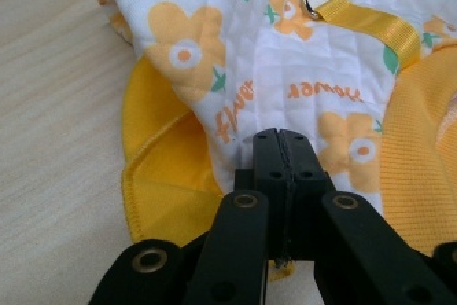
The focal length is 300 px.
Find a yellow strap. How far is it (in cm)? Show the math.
Pixel: (371, 21)
Edge pixels: (332, 0), (418, 54)
Apparent size = sqrt((418 - 332)^2 + (54 - 0)^2) = 102 px
Real size ≈ 4.3 cm
Distance = focal length * real size / apparent size = 300 * 4.3 / 102 = 12.6 cm
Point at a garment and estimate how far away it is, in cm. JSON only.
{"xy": [249, 68], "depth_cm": 10.3}
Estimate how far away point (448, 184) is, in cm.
9.1
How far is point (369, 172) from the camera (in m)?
0.087
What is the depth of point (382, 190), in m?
0.089
